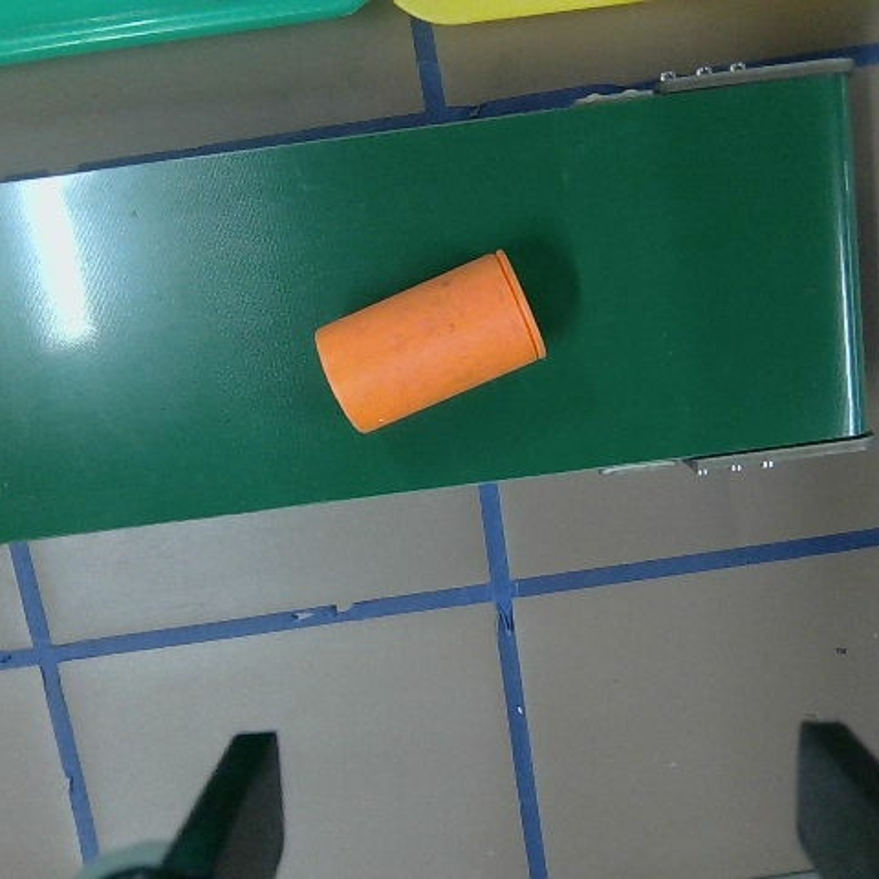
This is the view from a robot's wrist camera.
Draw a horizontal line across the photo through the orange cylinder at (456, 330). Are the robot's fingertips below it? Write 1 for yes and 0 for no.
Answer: 1
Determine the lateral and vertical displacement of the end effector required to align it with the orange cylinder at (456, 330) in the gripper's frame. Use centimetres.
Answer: left by 1.8 cm, up by 8.1 cm
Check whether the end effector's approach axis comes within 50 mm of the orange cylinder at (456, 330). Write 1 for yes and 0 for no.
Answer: 0
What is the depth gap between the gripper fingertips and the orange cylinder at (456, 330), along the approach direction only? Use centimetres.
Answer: 18.0 cm
